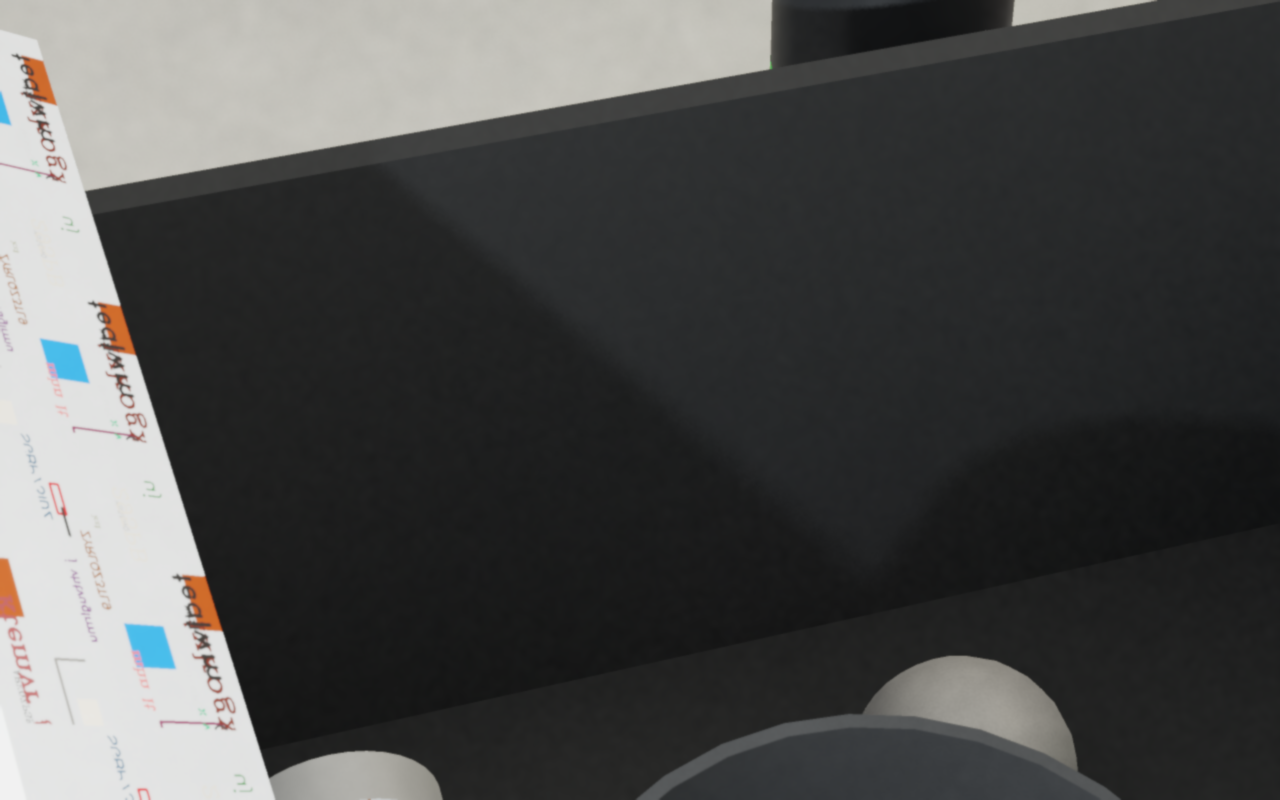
Compare the depth of the surface at (1016, 416) and the surface at (369, 154); which is closer to the camera?
A) the surface at (1016, 416)
B) the surface at (369, 154)
B)
how far away is the surface at (1225, 104) from the camera in this shot
A) 2.11 m
B) 1.27 m
C) 3.50 m
D) 0.76 m
D)
How big is the depth gap between the surface at (958, 633) and the surface at (402, 165)?
A) 0.17 m
B) 0.27 m
A)
depth from camera for the surface at (375, 111)
A) 0.68 m
B) 1.32 m
B)
